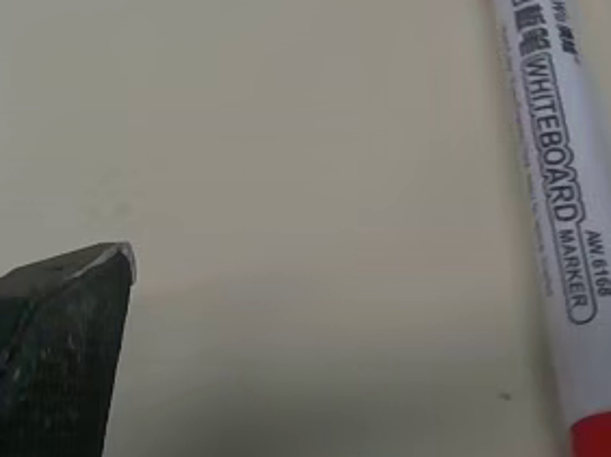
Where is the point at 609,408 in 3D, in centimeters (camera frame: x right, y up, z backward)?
(4.2, -2.5, -11.7)

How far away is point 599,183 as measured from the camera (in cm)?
13.7

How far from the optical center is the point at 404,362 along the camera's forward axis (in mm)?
134

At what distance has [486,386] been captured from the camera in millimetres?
132

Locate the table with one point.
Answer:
[100,63]

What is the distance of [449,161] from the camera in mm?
156

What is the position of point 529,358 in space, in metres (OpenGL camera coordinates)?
(0.036, -0.021, -0.135)

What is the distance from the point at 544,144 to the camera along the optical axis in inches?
5.60

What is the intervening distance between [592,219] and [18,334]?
3.63 inches

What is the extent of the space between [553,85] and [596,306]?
43mm

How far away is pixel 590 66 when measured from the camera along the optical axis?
168 millimetres

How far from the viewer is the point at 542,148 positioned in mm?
142

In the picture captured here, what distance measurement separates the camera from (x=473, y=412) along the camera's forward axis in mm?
130
